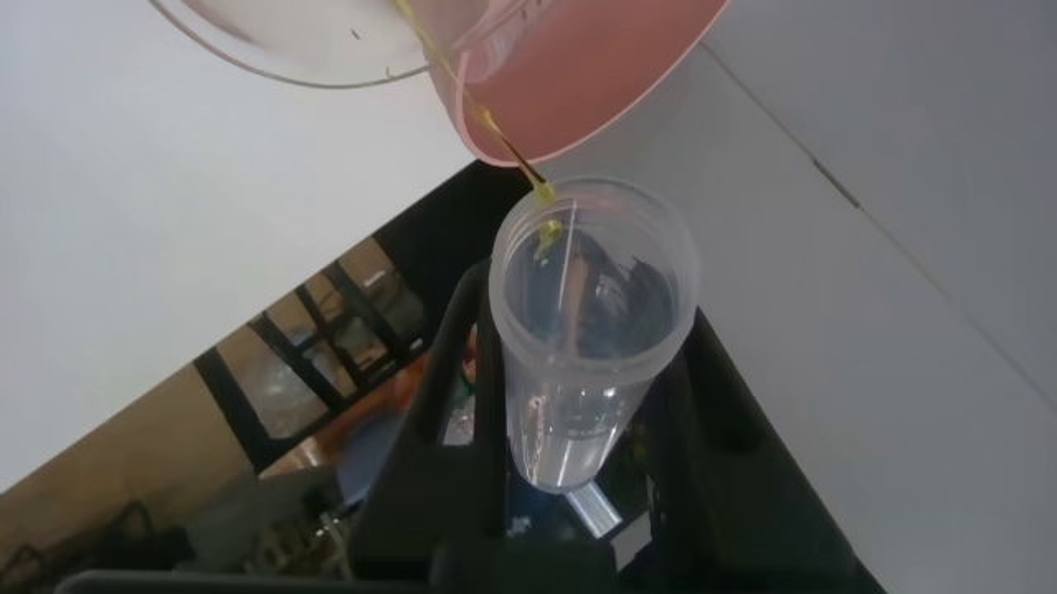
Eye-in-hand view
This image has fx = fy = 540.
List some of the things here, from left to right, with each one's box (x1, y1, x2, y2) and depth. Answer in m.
black metal rack: [193, 261, 426, 472]; 0.843 m
pink container: [413, 0, 727, 167]; 0.254 m

